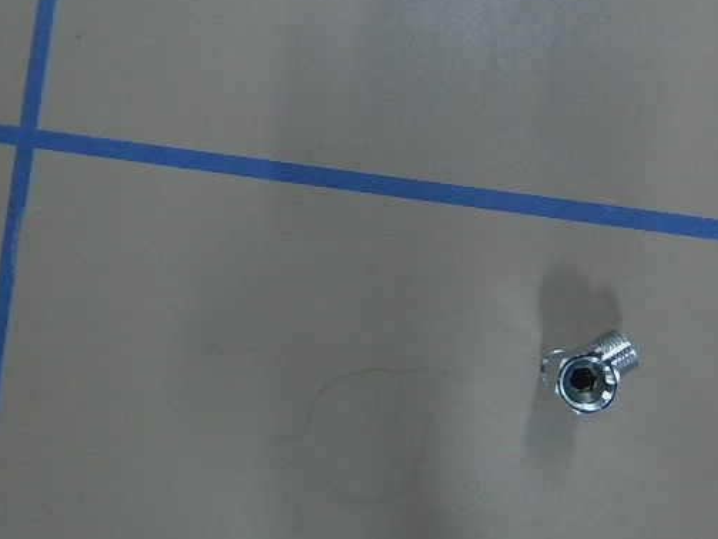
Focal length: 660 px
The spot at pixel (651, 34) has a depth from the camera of 0.316 m.
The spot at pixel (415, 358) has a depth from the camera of 0.334 m.
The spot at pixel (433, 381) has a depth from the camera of 0.333 m.
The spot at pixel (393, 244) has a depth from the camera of 0.334 m.
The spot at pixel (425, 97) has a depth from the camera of 0.330 m.
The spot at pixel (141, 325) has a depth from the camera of 0.351 m.
